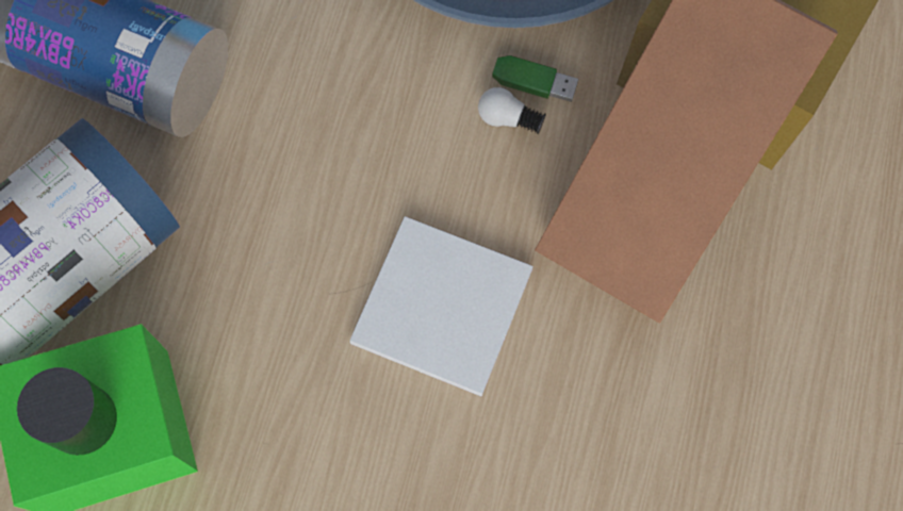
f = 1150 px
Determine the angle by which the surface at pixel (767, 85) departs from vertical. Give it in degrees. 54 deg.
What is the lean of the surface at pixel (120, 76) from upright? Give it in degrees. 47 deg.
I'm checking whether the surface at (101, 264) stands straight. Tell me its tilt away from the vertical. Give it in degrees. 23 deg.
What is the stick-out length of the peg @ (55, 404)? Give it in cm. 3.6 cm.
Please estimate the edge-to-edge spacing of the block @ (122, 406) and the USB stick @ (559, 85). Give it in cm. 21.4 cm.
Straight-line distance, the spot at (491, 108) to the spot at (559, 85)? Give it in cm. 4.2 cm.
